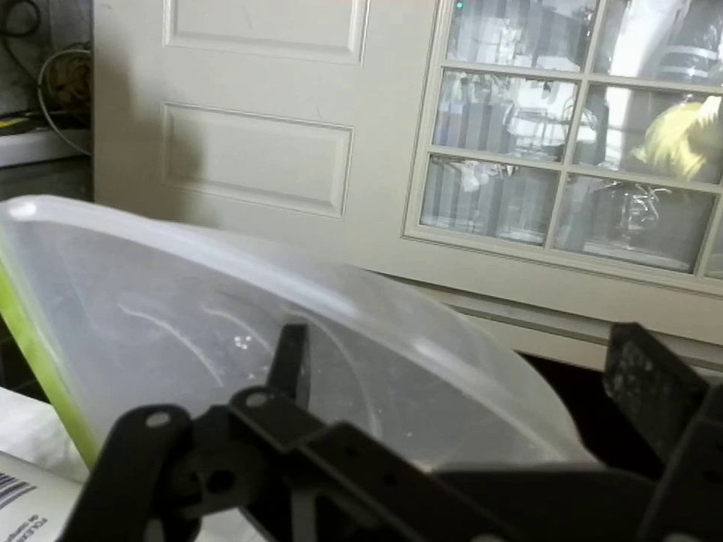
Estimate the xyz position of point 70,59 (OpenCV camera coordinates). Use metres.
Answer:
(-0.864, -0.628, 1.639)

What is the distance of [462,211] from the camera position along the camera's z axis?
131.2 cm

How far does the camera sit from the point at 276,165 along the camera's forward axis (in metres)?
1.419

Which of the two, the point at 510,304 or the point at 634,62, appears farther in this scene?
the point at 510,304

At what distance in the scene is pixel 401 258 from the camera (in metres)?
1.387

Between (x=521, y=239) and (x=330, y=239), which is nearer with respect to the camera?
(x=521, y=239)

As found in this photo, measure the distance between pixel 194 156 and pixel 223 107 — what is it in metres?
0.164

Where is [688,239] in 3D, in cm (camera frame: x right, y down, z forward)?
(71.1, -6.8, 120.5)

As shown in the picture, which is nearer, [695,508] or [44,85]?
[695,508]

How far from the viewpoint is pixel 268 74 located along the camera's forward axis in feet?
4.480

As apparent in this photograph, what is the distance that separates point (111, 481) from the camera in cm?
9.0

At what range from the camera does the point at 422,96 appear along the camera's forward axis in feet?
4.120

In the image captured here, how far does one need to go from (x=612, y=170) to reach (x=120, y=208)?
1337 mm

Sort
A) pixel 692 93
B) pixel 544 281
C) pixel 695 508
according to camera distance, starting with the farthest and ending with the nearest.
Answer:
pixel 544 281
pixel 692 93
pixel 695 508

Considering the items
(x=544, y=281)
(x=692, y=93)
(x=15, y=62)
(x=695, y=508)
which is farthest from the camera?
(x=15, y=62)

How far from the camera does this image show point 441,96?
1.257 m

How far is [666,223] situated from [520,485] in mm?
1293

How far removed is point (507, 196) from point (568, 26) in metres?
0.371

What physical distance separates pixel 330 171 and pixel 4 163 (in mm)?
931

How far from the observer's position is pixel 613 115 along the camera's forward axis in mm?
1178

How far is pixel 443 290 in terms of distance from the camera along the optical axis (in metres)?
1.393

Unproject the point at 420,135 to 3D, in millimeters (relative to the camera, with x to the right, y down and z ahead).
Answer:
(137, -313, 1281)

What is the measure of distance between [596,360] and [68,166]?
1602 millimetres
